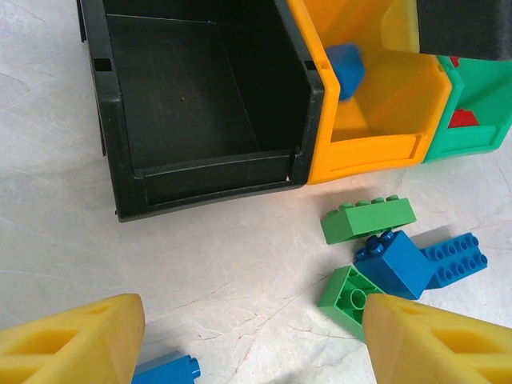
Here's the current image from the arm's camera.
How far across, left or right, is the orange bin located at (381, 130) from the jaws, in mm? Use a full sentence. With respect to the gripper tips, the lateral displacement of the orange bin located at (381, 130) is 119 mm to the right.
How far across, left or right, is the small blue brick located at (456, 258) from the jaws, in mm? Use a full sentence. With respect to the gripper tips, the lateral displacement of the small blue brick located at (456, 258) is 169 mm to the right.
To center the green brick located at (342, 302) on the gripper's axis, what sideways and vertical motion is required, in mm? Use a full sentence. Aligning the claw with the green brick located at (342, 302) in the end effector's frame takes 60 mm to the right and 85 mm down.
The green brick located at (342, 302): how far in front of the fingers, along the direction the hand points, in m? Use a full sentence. The gripper's remaining advance to be level with the green brick located at (342, 302) is 0.089 m.
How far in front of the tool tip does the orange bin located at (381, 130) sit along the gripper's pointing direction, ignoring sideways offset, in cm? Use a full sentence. Counting only the direction the gripper points, the orange bin located at (381, 130) is ahead of the jaw tips by 21.5 cm.
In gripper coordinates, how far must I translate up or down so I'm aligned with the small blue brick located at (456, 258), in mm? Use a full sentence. In the tool frame, the vertical correction needed to align with the small blue brick located at (456, 258) is 89 mm down.
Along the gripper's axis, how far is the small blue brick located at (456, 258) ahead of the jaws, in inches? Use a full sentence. Counting only the direction the gripper points, the small blue brick located at (456, 258) is ahead of the jaw tips by 5.5 in.
